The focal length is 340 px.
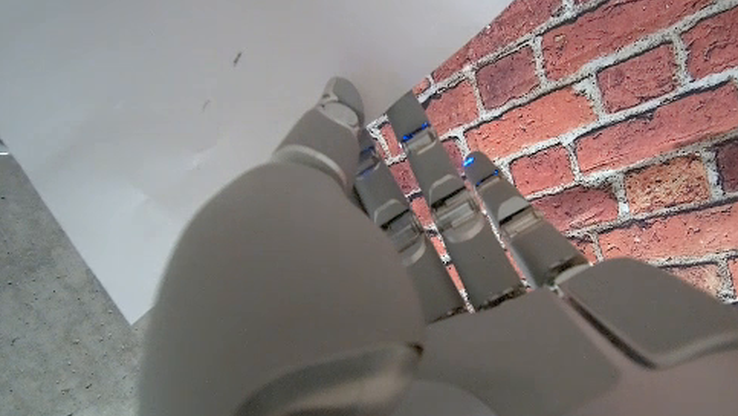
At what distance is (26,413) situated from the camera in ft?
2.388

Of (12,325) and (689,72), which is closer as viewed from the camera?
(689,72)

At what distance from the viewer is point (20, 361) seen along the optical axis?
74.5 cm

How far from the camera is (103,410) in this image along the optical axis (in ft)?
2.622

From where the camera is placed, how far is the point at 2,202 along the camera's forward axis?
2.576ft

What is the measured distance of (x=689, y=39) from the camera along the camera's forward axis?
37.5cm

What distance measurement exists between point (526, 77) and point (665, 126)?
0.184m

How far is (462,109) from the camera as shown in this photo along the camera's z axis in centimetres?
52.7

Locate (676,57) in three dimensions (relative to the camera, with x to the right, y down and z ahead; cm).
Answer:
(36.9, -16.6, 38.5)

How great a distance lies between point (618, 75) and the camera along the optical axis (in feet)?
1.373

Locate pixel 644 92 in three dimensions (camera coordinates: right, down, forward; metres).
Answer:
(0.349, -0.134, 0.408)

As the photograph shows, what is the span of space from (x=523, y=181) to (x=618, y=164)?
0.415 feet

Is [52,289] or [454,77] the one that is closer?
[454,77]

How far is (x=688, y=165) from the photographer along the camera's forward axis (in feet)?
1.307

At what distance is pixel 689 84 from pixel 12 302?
1204mm

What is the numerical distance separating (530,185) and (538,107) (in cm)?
10.6
